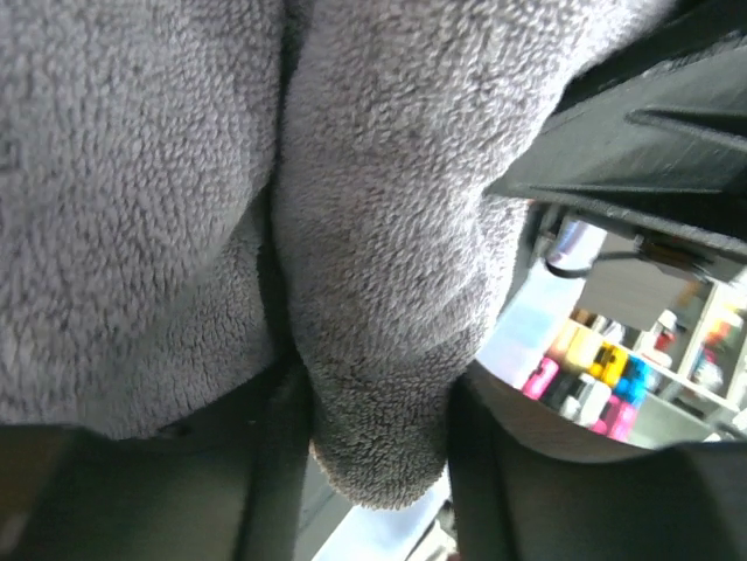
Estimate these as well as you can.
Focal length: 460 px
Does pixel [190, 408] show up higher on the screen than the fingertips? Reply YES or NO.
NO
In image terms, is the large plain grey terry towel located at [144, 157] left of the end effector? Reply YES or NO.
YES
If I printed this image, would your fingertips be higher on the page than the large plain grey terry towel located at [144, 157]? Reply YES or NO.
NO
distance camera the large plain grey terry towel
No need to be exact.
Around 75 mm
